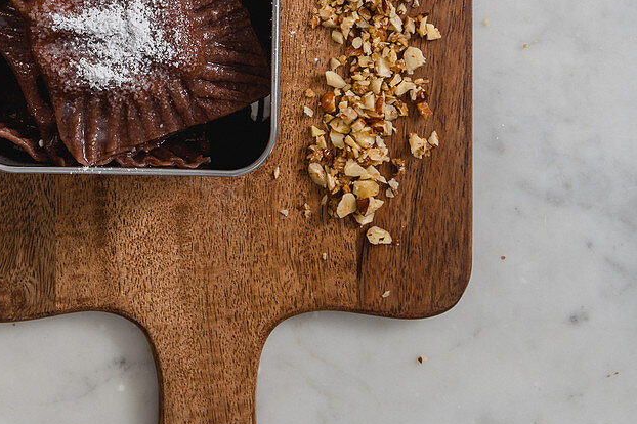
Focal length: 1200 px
Q1. Say the depth of the wooden cutting board at pixel (x=173, y=221).
A1. Maybe 49.3 cm.

Q2. How far away does the chocolate ravioli at pixel (x=141, y=49) sit from the point where this was shot?
A2. Looks like 43.8 cm.

